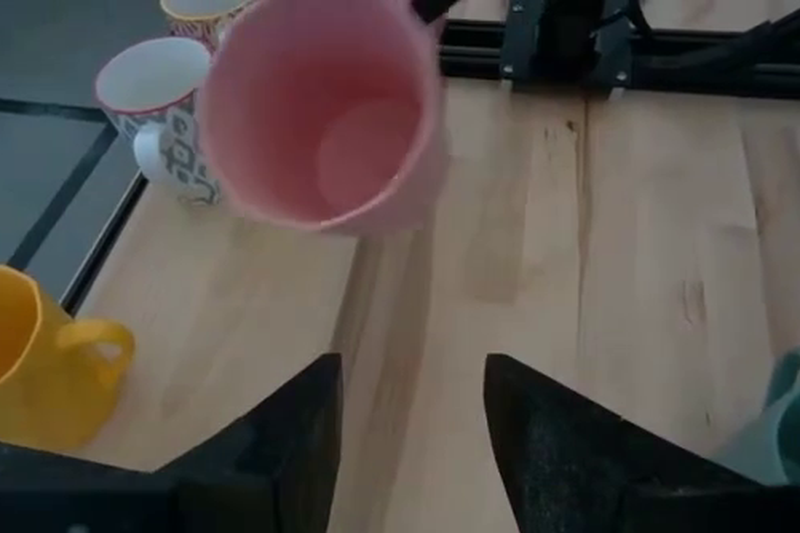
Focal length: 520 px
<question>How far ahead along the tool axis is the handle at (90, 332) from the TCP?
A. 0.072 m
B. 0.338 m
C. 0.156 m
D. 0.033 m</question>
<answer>C. 0.156 m</answer>
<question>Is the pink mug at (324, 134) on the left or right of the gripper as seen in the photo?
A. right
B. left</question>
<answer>B. left</answer>
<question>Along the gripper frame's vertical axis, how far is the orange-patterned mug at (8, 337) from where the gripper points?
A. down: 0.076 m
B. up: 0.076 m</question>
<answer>A. down: 0.076 m</answer>
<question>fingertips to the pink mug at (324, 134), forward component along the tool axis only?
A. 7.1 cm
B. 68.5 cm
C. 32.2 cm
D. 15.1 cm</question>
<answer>D. 15.1 cm</answer>
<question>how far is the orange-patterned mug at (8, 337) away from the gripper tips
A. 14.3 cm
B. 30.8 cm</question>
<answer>B. 30.8 cm</answer>
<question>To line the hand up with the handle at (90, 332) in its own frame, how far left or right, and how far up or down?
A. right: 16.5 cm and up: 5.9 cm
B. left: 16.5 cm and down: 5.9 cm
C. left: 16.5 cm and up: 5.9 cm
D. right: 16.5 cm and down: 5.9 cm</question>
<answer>B. left: 16.5 cm and down: 5.9 cm</answer>
